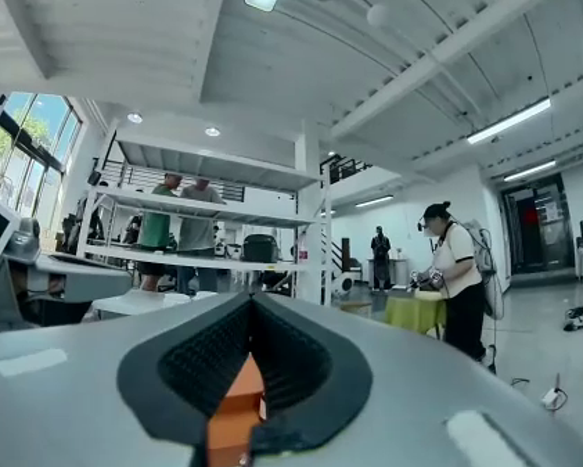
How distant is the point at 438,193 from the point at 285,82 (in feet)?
12.966

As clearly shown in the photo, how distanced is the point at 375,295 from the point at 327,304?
10.249ft

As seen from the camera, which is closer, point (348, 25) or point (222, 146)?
point (348, 25)

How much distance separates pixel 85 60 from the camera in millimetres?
1054

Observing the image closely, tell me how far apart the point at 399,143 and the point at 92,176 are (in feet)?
12.965

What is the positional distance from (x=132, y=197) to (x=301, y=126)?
7.227 ft

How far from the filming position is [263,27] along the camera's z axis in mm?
1195

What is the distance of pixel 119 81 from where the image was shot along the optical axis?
1.444m

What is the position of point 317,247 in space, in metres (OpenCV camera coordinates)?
(0.288, 0.153, 2.343)

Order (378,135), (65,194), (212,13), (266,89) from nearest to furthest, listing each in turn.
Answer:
(212,13) < (266,89) < (378,135) < (65,194)

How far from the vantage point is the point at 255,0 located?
748 millimetres

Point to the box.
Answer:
[236, 394]

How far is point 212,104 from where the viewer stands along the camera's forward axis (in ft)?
6.527

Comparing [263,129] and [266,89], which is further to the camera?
[263,129]

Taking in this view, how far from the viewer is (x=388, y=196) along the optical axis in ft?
16.612

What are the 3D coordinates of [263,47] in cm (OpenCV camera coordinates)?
(-18.8, -165.2, 141.4)

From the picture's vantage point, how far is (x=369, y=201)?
5431 mm

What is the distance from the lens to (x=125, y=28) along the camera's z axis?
0.901m
